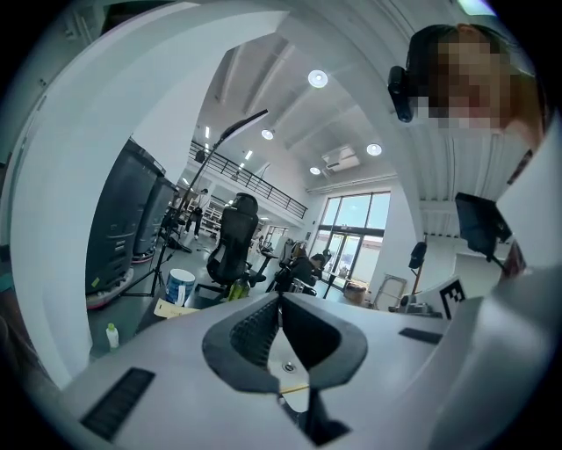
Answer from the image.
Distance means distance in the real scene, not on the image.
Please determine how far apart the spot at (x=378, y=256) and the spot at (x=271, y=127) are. 688cm
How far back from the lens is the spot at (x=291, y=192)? 687cm
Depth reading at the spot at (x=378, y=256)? 394cm
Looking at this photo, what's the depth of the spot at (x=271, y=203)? 633cm
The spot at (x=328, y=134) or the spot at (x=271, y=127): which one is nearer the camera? the spot at (x=328, y=134)
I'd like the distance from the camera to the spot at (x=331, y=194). 616cm
